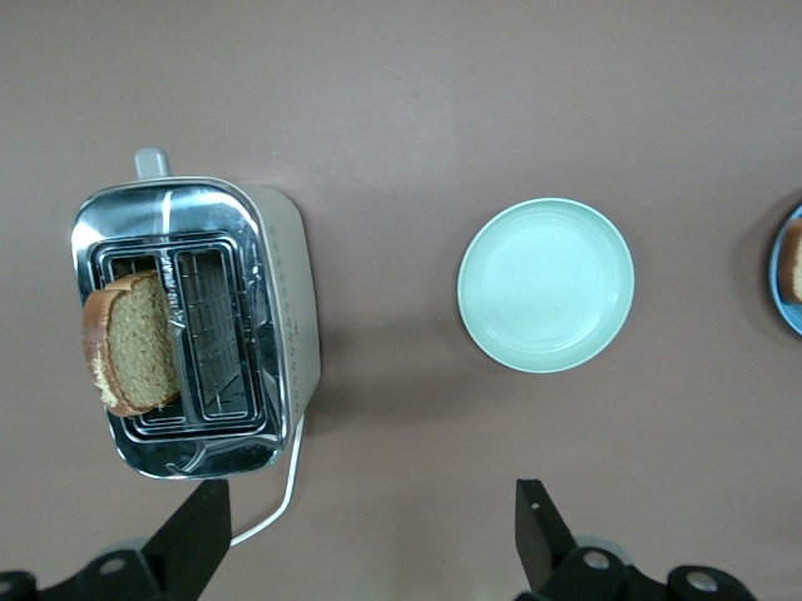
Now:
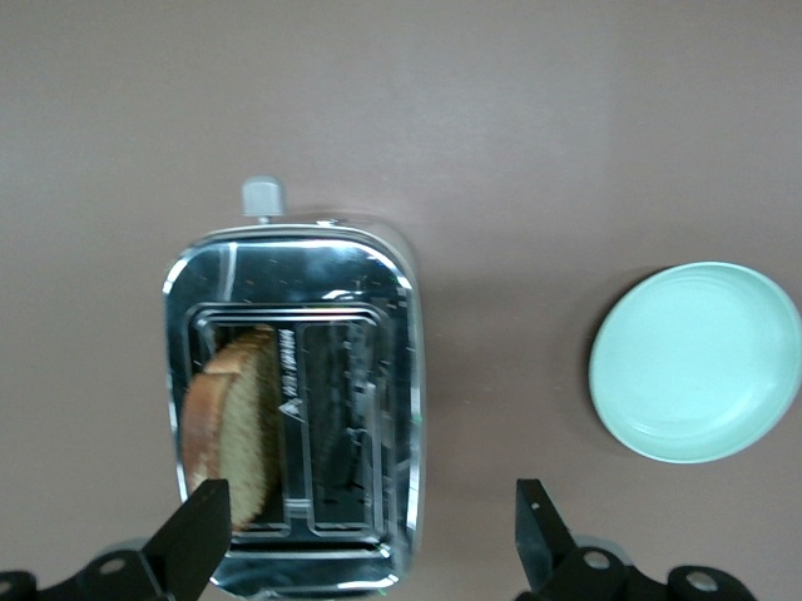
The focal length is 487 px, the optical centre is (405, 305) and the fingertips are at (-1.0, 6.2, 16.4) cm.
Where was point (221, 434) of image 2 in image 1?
[112, 329]
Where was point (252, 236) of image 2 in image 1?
[133, 187]
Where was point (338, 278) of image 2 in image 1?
[199, 214]
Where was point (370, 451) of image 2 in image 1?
[243, 351]
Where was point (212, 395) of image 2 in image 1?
[104, 301]
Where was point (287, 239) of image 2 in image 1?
[159, 188]
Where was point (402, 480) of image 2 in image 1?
[270, 373]
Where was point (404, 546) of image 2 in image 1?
[276, 426]
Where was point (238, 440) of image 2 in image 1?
[133, 341]
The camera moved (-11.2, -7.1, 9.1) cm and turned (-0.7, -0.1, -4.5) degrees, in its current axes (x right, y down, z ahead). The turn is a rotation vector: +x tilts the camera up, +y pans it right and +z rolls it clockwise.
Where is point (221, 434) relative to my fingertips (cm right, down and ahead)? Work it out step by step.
In image 1: (112, 329)
Lens distortion: small
With the camera's turn undone = (112, 329) rotated by (0.7, 0.1, 4.5) degrees = (112, 300)
Shift in y = 300 - 434 = -134 px
Pixels from centre = 300 - 305 = -5 px
Depth = (focal length * move down - pixels from centre * move ahead) / shift = (487 * (-7.1) - (-5) * 9.1) / (-134) = (-3457.7 - (-45.5)) / (-134) = -3412.2 / (-134) = 25.5 cm
Right of the camera = (x - centre x) * depth / focal length = (221 - 405) * 25.5 / 487 = -9.6 cm
Down from the camera = (y - centre y) * depth / focal length = (434 - 305) * 25.5 / 487 = 6.8 cm
Offset = (right, down, depth) - fingertips = (-9.6, 6.8, 25.5) - (-1.0, 6.2, 16.4) = (-8.6, 0.6, 9.1) cm
Between the fingers? no
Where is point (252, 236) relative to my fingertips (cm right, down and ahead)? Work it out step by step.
In image 1: (133, 187)
Lens distortion: small
With the camera's turn undone = (133, 187) rotated by (0.7, 0.1, 4.5) degrees = (144, 160)
Shift in x = 144 - 252 = -108 px
Pixels from centre = 144 - 405 = -261 px
Depth = (focal length * move right - pixels from centre * move ahead) / shift = (487 * (-11.2) - (-261) * 9.1) / (-108) = (-5454.4 - (-2375.1)) / (-108) = -3079.3 / (-108) = 28.5 cm
Right of the camera = (x - centre x) * depth / focal length = (252 - 405) * 28.5 / 487 = -9.0 cm
Down from the camera = (y - centre y) * depth / focal length = (236 - 305) * 28.5 / 487 = -4.0 cm
Offset = (right, down, depth) - fingertips = (-9.0, -4.0, 28.5) - (-1.0, 6.2, 16.4) = (-8.0, -10.2, 12.1) cm
Between the fingers? no
